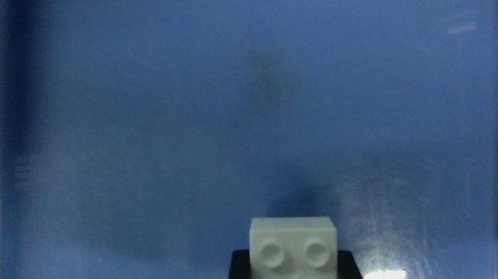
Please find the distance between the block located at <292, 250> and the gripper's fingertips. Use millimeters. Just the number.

25

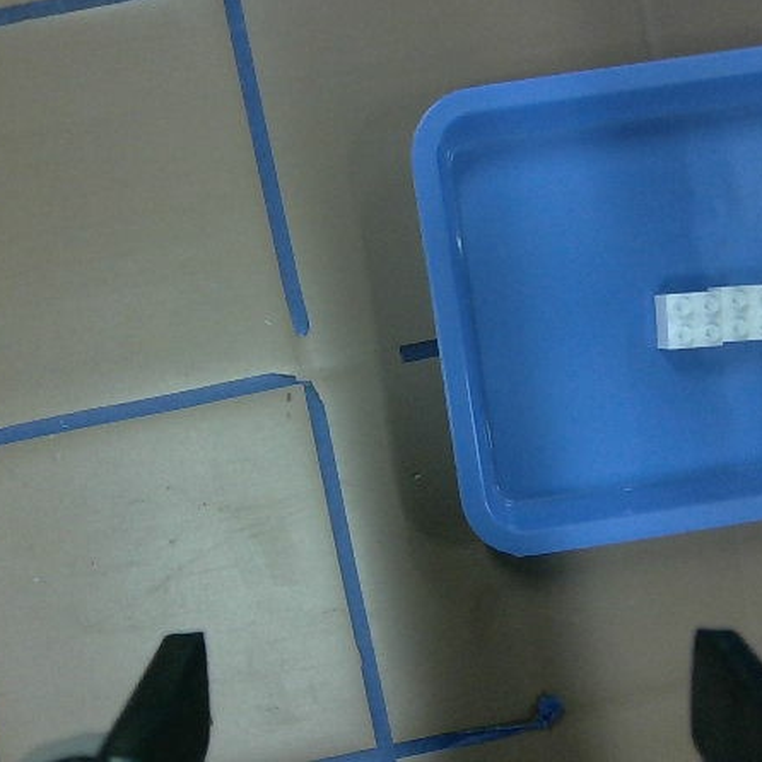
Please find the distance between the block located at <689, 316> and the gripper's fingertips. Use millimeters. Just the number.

348

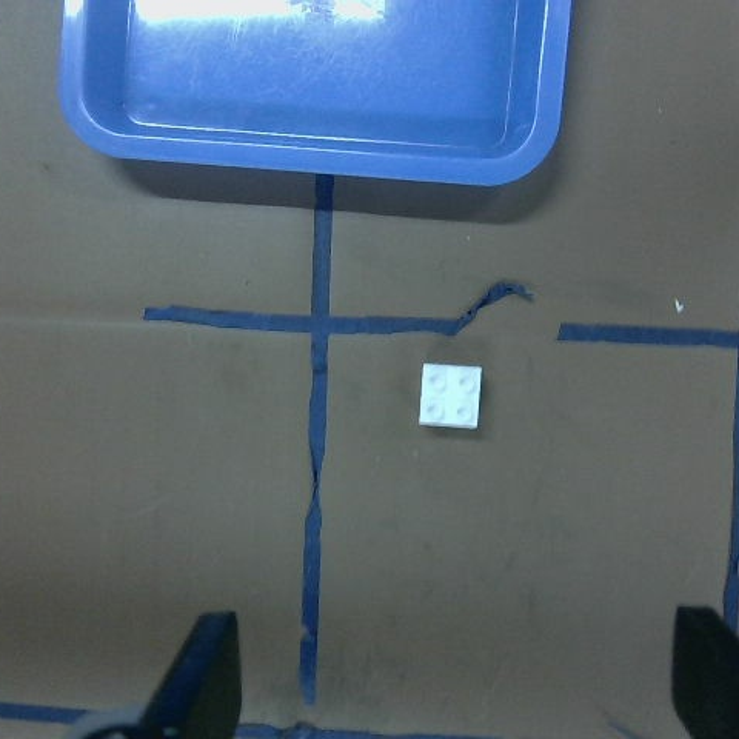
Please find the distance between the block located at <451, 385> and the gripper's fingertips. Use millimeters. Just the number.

230

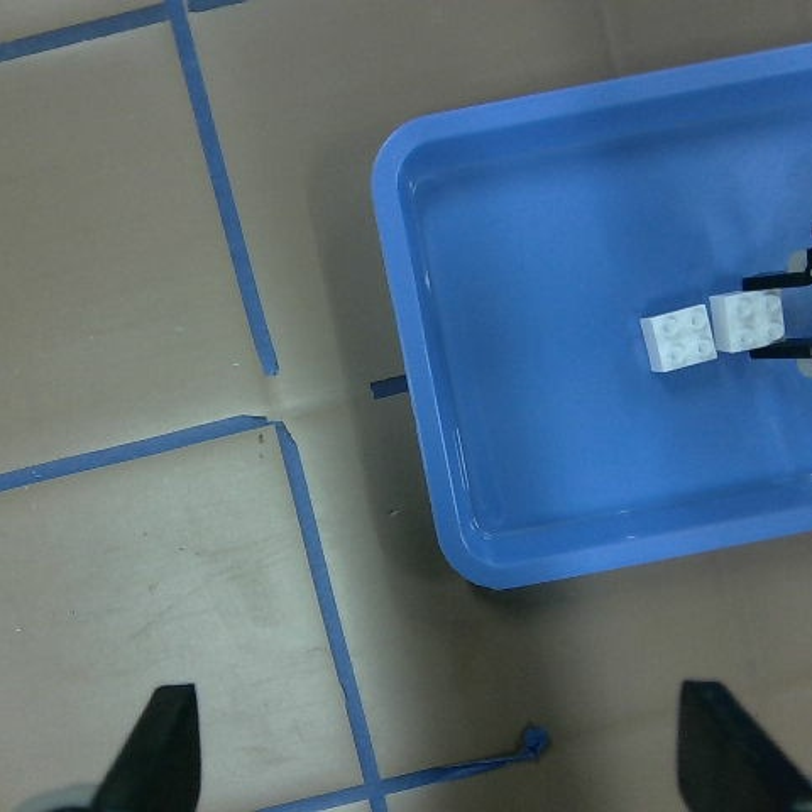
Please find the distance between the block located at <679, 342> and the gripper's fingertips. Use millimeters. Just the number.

338

